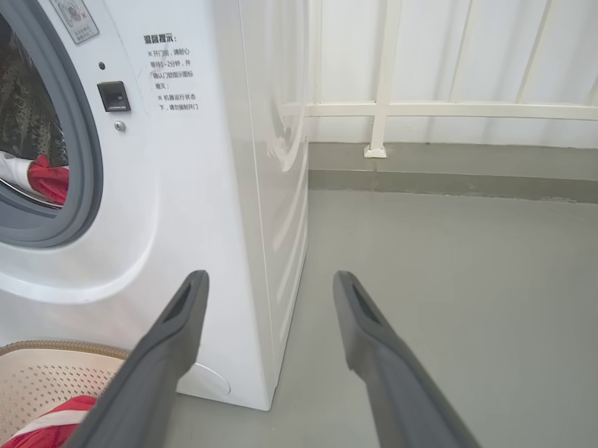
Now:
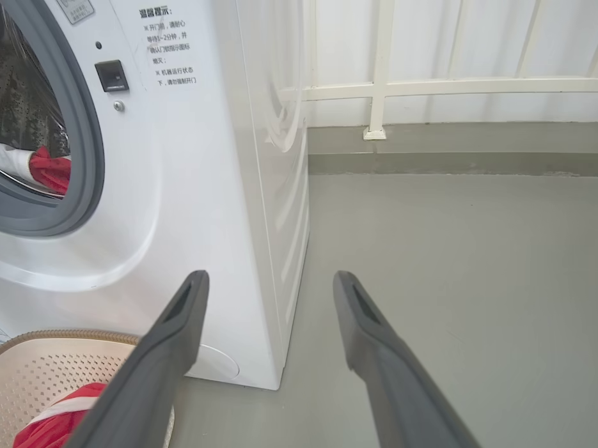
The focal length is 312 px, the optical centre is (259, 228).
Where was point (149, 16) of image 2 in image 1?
[153, 42]
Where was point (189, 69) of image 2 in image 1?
[192, 96]
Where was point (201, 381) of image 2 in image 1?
[192, 399]
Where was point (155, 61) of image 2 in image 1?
[157, 86]
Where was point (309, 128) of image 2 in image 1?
[311, 143]
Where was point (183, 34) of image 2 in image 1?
[186, 61]
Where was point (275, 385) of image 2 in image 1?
[266, 406]
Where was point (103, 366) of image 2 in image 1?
[92, 379]
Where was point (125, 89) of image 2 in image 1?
[127, 109]
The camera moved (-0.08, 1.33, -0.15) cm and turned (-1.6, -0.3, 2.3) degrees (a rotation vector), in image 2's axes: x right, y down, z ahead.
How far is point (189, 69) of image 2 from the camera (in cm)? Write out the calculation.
Same point in image 1: (192, 96)
Lens distortion: small
With the camera's turn undone = (192, 96) rotated by (1.6, 0.3, -2.3) degrees = (187, 89)
Parallax in y = 89 - 69 = 20 px
Pixels from centre = 89 - 228 = -139 px
Depth = (focal length × move down - pixels from centre × move ahead) / parallax = (312 × 1.33 - (-139) × (-0.15)) / 20 = (414.96 - 20.85) / 20 = 394.11 / 20 = 19.7 cm
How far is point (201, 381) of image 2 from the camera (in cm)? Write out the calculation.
Same point in image 1: (192, 399)
Lens distortion: small
With the camera's turn undone = (192, 399) rotated by (1.6, 0.3, -2.3) degrees = (201, 390)
Parallax in y = 390 - 381 = 9 px, too small to triangulate
Estimated depth ≈ 48.8 cm
